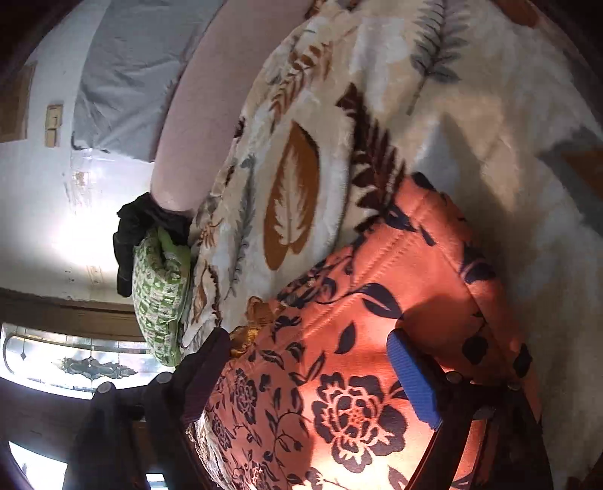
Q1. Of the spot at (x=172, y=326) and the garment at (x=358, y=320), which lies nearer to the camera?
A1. The garment at (x=358, y=320).

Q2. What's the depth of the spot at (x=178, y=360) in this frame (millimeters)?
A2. 750 millimeters.

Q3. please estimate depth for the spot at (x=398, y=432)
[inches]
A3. 3.7 inches.

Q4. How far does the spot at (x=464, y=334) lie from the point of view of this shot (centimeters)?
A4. 7.7 centimeters.

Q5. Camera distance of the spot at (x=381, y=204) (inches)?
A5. 6.1 inches.

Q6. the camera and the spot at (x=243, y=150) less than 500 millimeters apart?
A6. Yes.

